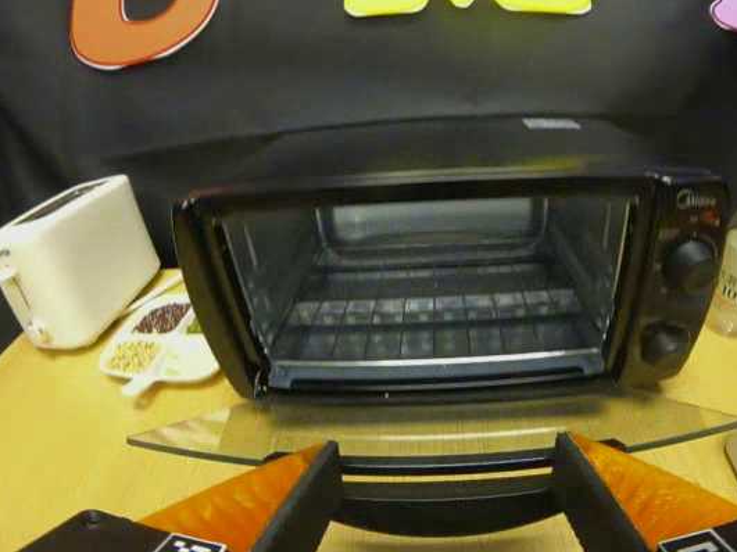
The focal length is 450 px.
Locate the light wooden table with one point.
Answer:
(25, 447)

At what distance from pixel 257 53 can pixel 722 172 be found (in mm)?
682

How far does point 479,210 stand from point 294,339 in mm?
233

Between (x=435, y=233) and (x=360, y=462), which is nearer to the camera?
(x=360, y=462)

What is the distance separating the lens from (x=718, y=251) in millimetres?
192

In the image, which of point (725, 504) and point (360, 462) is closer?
point (725, 504)

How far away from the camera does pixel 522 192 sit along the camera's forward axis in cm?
20.2

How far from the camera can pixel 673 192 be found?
0.18 meters

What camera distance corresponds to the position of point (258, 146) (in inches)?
20.65

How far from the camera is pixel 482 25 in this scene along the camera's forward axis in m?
0.45

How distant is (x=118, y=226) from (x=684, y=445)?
0.59 metres

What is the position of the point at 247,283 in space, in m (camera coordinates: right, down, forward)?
(-0.078, 0.006, 0.279)

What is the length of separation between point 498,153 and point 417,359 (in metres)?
0.16

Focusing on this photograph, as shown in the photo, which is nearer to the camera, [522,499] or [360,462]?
[522,499]

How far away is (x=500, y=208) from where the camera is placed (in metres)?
0.42

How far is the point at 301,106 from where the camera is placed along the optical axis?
50.5 cm

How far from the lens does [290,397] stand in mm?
294

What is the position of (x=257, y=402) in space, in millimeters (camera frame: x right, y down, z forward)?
(-86, 107, 316)
